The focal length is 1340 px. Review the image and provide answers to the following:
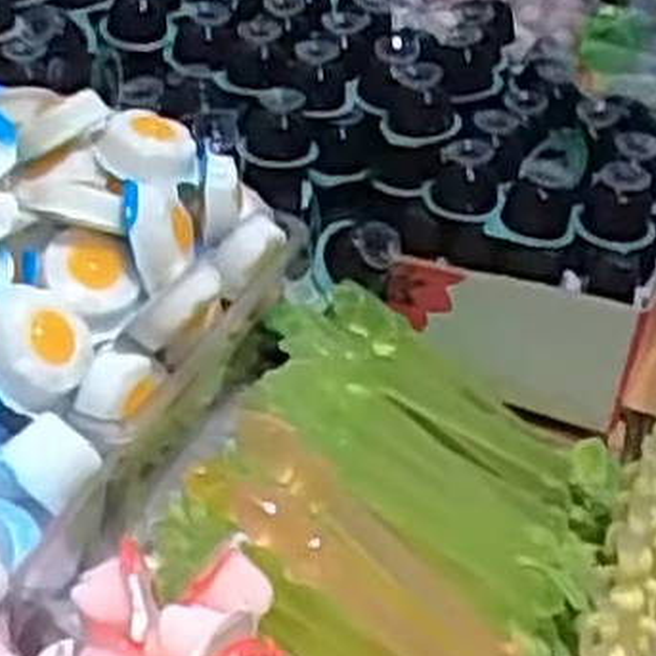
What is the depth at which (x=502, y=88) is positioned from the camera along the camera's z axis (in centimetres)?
101.0

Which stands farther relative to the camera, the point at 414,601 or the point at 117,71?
the point at 117,71

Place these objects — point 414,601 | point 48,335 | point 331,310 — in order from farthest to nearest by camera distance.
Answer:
point 331,310 → point 414,601 → point 48,335

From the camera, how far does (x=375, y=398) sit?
0.87 m

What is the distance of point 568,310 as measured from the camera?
0.94m

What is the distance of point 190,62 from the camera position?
3.313ft

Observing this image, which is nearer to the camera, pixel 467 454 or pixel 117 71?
pixel 467 454

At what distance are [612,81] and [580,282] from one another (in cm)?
46.6

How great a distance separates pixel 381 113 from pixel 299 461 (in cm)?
30.8

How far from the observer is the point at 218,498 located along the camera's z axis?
0.75 metres

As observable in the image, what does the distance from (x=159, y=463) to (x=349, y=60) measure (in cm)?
32.7

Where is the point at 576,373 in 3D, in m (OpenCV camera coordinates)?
(0.183, 0.034, 0.990)

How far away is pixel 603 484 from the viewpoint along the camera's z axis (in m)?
0.93

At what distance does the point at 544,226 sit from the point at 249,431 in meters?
0.27

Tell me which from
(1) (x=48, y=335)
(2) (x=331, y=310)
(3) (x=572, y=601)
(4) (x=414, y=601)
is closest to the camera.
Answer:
(1) (x=48, y=335)

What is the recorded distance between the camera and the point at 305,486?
2.561 ft

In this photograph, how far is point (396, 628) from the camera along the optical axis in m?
0.76

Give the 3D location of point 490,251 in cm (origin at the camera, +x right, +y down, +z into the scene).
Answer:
(11.3, -5.3, 93.1)

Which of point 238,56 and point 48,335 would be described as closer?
point 48,335

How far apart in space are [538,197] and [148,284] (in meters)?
0.30

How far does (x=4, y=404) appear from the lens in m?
0.70

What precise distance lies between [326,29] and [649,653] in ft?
1.64

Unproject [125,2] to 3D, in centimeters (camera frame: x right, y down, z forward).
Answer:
(-15.2, -24.4, 99.3)
